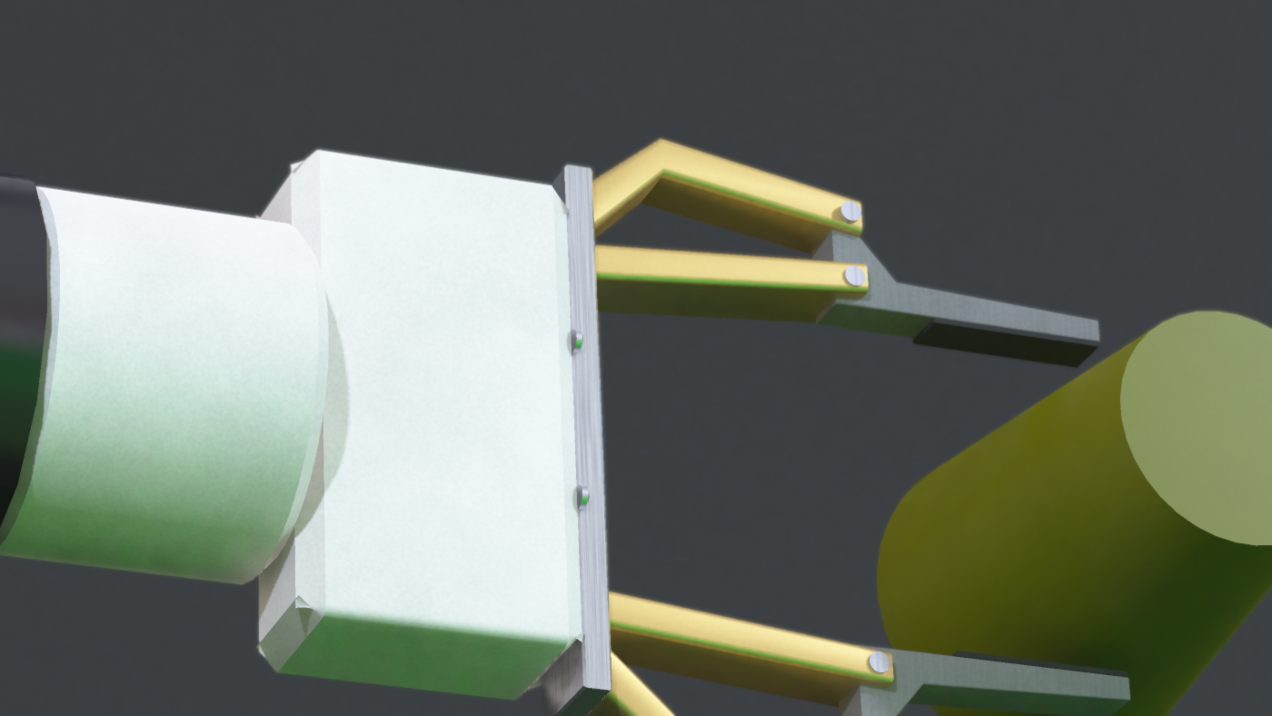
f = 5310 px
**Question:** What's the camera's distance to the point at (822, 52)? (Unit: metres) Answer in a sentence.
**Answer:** The distance between the lens and the point at (822, 52) is 2.00 metres.

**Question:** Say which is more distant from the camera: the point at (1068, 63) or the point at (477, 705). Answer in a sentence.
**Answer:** Comparing the point at (1068, 63) with the point at (477, 705), the object at greater depth is the point at (1068, 63).

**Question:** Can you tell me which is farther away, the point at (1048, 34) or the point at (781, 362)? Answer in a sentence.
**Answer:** Between the point at (1048, 34) and the point at (781, 362), the one lying at greater depth is the point at (1048, 34).

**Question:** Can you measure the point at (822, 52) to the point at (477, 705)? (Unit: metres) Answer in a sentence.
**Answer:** The Euclidean distance from the point at (822, 52) to the point at (477, 705) measures 0.49 metres.

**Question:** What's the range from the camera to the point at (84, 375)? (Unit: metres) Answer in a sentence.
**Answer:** Along the camera's viewing axis, the point at (84, 375) is 0.98 metres out.

